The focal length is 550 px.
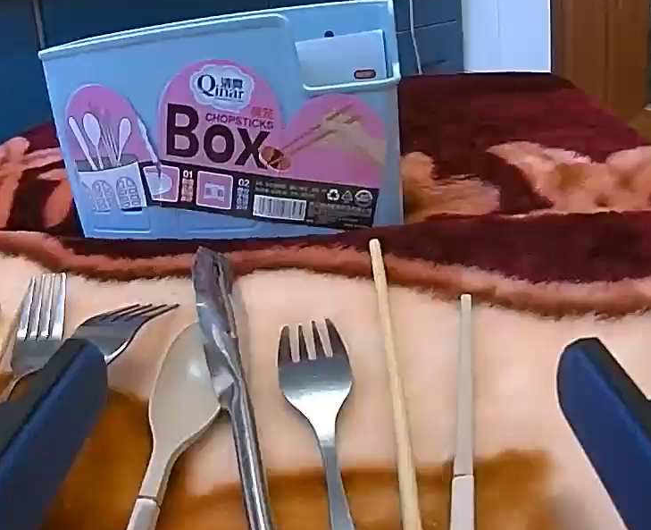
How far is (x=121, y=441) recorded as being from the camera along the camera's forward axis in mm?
164

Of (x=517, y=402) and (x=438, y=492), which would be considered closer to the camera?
(x=438, y=492)

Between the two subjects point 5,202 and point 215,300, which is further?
point 5,202

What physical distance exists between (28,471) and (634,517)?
0.095 metres

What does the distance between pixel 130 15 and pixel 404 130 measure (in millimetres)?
628

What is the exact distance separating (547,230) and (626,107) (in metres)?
1.276

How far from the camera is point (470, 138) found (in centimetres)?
36.2

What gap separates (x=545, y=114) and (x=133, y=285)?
0.328 m

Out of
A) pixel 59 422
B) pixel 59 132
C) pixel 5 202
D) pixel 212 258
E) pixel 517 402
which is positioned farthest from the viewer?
pixel 5 202

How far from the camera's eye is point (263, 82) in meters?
0.240

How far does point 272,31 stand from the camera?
0.228 meters

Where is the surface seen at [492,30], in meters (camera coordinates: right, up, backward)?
(0.506, 0.690, -1.479)

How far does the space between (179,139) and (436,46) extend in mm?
1367

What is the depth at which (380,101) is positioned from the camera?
0.809 ft

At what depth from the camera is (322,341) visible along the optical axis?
0.196m

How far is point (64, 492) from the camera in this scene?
0.468 feet

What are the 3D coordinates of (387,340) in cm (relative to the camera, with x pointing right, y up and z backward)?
(2.2, -2.7, -19.4)

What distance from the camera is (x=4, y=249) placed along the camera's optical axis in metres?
0.282

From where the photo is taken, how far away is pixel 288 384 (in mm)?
176

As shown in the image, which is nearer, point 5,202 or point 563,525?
point 563,525

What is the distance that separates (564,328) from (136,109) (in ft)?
0.714

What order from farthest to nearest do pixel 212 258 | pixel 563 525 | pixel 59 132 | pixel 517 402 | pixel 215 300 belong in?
pixel 59 132
pixel 212 258
pixel 215 300
pixel 517 402
pixel 563 525

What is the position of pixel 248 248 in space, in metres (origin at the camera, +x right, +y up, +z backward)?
(-0.038, 0.008, -0.267)
